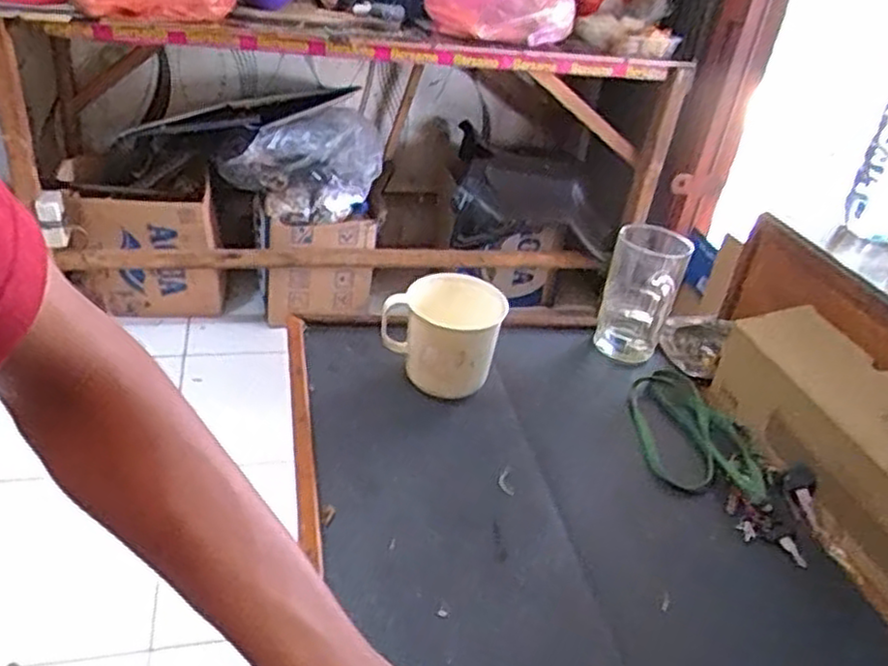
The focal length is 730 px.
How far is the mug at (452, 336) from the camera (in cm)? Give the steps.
Opposite edges: (380, 315), (507, 314)
True span: about 12.1 cm
Span in pixels = sqrt((507 - 380)^2 + (315 - 314)^2) = 127 px
Depth = focal length * true span / span in pixels = 730 * 12.1 / 127 = 69.6 cm
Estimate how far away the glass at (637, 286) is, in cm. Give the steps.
Opposite edges: (661, 227), (613, 360)
True span: about 14.8 cm
Span in pixels = sqrt((661 - 613)^2 + (360 - 227)^2) = 141 px
Depth = focal length * true span / span in pixels = 730 * 14.8 / 141 = 76.6 cm
